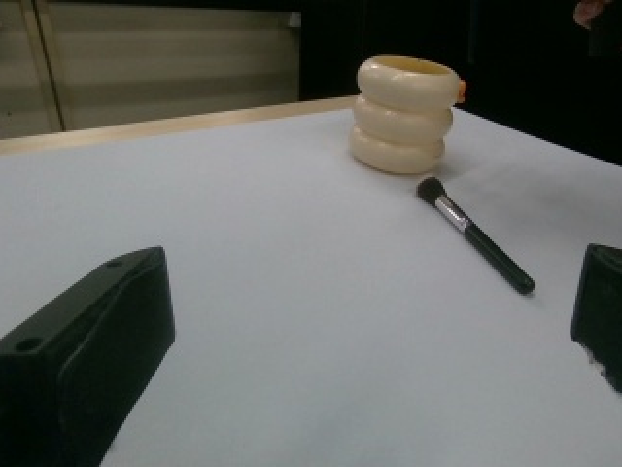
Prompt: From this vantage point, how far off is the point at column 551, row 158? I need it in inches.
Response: 20.3 in

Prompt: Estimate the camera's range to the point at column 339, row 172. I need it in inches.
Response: 16.4 in

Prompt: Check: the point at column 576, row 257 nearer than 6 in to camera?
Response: No

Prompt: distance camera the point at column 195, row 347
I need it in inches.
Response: 8.6 in

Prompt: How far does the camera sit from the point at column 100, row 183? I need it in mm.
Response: 350 mm

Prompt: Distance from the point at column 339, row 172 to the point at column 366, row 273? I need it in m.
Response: 0.158 m

